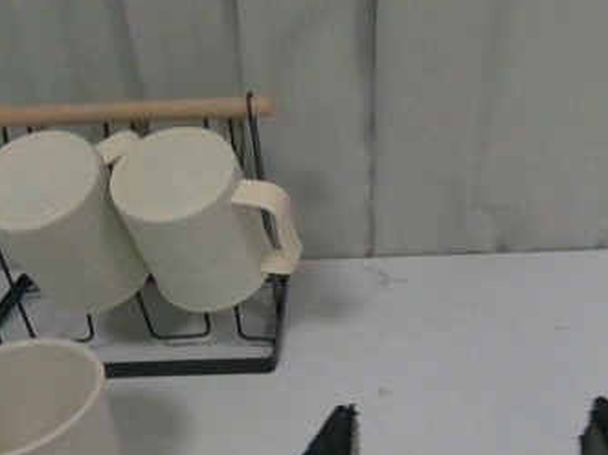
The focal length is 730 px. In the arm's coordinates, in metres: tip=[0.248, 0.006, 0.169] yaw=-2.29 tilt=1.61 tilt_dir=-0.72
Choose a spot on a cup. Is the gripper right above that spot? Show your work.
Cup: pixel (17, 422)
Where the gripper would land: below the picture
Error right in the picture ≈ -0.223 m
Error up in the picture ≈ 0.244 m
Picture right, in the arm's axes = (cos(yaw), sin(yaw)) = (cos(-2.29), sin(-2.29)) = (-0.659, -0.752)
Picture up, in the arm's axes = (-sin(yaw), cos(yaw)) = (0.752, -0.659)
Move = error right × picture right + error up × picture up = -0.223 × (-0.659, -0.752) + 0.244 × (0.752, -0.659) = (0.330, 0.007) m
Goal = tip + move = (0.248, 0.006) + (0.330, 0.007) = (0.578, 0.013) m
Distance to move = √(0.330² + 0.007²) = 0.330 m
Lined up (within 0.02 m)? 0.330 ≥ 0.02, so no
